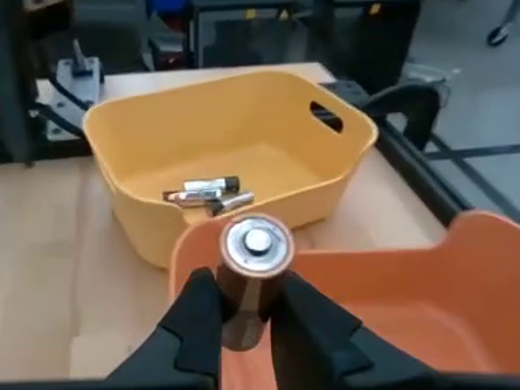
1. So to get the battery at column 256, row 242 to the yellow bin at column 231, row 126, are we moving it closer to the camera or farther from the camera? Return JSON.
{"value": "farther"}
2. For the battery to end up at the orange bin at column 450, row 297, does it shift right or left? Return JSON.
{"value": "right"}
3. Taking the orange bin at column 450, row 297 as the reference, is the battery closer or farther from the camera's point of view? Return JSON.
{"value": "closer"}
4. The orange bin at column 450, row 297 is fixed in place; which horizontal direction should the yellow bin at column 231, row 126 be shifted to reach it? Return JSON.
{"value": "right"}
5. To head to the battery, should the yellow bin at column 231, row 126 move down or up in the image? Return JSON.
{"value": "down"}
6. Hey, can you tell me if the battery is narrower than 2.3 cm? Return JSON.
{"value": true}
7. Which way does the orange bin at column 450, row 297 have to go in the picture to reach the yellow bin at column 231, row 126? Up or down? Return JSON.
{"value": "up"}
